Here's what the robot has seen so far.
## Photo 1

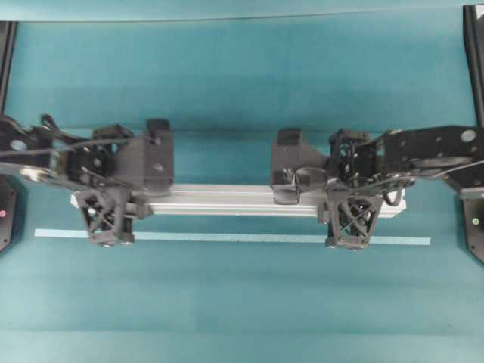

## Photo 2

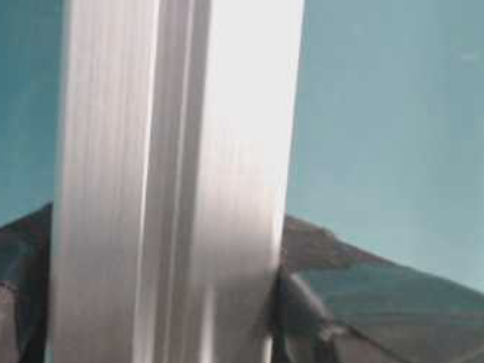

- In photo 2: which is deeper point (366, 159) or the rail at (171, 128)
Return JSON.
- {"result": "point (366, 159)"}
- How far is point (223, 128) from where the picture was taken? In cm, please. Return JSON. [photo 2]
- {"result_cm": 12}
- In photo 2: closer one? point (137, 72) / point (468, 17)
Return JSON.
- {"result": "point (137, 72)"}
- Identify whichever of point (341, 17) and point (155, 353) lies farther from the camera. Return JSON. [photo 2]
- {"result": "point (341, 17)"}
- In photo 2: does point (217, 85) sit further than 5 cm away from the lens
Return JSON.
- {"result": true}
